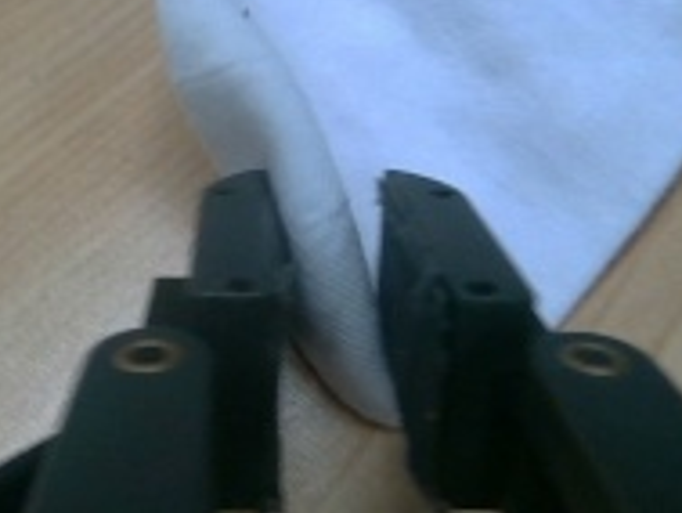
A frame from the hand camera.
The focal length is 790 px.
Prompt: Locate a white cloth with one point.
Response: [597, 27]

